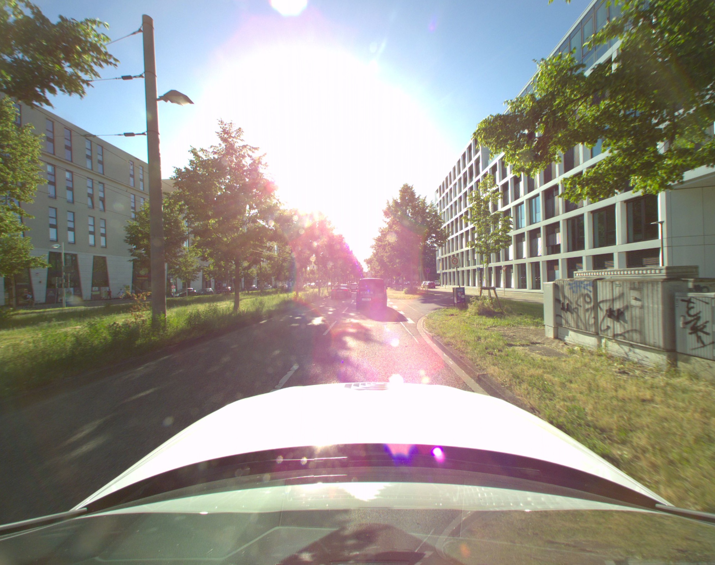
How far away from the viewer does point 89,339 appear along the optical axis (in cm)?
535

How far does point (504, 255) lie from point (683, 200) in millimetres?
19185

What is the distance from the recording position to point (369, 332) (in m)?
8.08

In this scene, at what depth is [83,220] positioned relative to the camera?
130 ft

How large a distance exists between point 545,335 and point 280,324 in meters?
8.38

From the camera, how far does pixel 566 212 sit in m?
23.3

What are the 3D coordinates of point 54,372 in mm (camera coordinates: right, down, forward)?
(-4524, 1330, 3926)

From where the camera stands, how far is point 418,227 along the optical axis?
28759 millimetres

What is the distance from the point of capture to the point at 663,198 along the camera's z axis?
1558 centimetres

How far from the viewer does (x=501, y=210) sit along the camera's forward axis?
421 inches

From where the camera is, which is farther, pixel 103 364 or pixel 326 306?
pixel 326 306

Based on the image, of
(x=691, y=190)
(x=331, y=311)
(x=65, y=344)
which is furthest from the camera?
(x=691, y=190)

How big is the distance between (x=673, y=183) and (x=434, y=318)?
7026mm

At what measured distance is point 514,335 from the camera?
22.2ft

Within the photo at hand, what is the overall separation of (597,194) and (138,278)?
206ft

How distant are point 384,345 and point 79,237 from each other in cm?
5348

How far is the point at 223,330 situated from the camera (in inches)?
318

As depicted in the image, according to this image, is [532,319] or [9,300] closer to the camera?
[532,319]

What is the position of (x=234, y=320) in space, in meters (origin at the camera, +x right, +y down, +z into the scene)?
(-4.45, 1.34, 9.29)

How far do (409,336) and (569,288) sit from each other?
3913mm

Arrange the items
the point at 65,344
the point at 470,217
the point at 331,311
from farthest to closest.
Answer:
the point at 331,311, the point at 470,217, the point at 65,344

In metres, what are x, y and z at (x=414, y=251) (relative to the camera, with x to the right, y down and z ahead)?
(6.29, -3.46, 32.21)

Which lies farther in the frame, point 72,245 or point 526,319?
point 72,245
